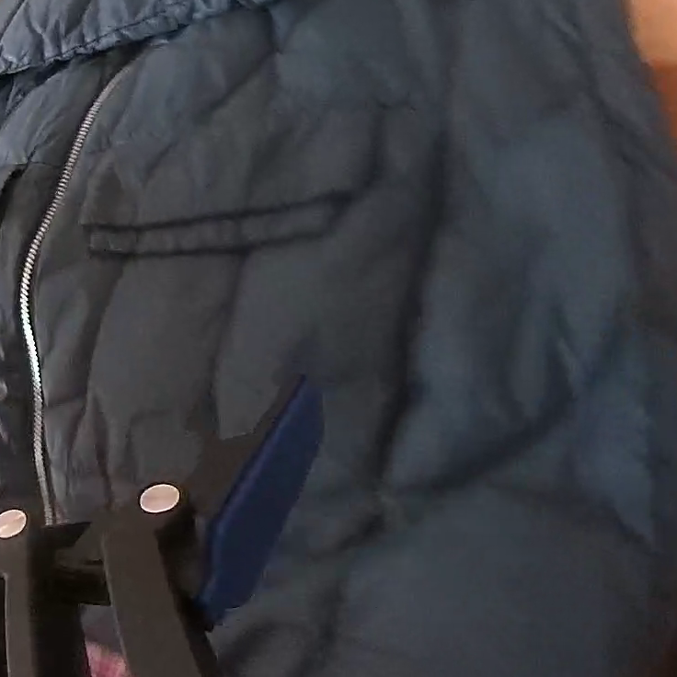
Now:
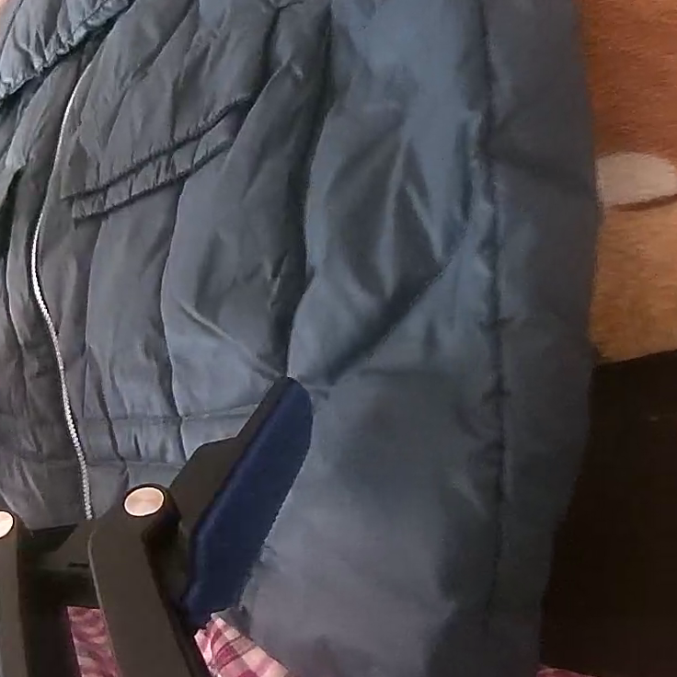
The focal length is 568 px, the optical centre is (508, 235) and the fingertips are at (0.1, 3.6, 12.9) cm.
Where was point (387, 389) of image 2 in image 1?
[524, 508]
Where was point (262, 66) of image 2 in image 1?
[370, 164]
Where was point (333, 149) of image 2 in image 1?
[460, 278]
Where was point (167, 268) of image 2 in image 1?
[229, 340]
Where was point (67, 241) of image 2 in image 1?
[79, 270]
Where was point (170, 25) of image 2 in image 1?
[238, 76]
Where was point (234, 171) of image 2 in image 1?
[338, 267]
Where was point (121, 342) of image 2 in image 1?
[152, 403]
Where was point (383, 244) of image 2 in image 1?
[521, 380]
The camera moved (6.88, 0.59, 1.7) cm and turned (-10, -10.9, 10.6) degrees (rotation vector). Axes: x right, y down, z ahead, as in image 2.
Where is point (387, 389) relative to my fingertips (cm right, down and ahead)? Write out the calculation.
Same point in image 1: (524, 508)
Lens distortion: noticeable, but triangulation still works here
With the camera's turn undone = (524, 508) rotated by (10, 10.9, -10.6) degrees = (669, 384)
Shift in x = 669 - 387 = 282 px
Pixels from centre = 669 - 508 = 161 px
Depth = (focal length * move right - pixels from centre * move ahead) / shift = (568 * 6.88 - 161 * 1.7) / 282 = (3907.84 - 273.7) / 282 = 3634.14 / 282 = 12.9 cm
Right of the camera: about -2.9 cm
Down from the camera: about 3.7 cm
Offset = (right, down, depth) - fingertips = (-2.9, 3.7, 12.9) - (0.1, 3.6, 12.9) = (-3.0, 0.1, 0.0) cm
Would closing now pinch that exact spot? maybe
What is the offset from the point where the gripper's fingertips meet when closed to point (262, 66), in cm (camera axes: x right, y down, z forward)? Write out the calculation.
Same point in image 1: (370, 164)
Lens distortion: too large to triangulate
Estimated depth: about 18.2 cm
Right of the camera: about -8.7 cm
Down from the camera: about -6.0 cm
Offset = (right, down, depth) - fingertips = (-8.7, -6.0, 18.2) - (0.1, 3.6, 12.9) = (-8.8, -9.6, 5.3) cm
Would closing now pinch that exact spot? no
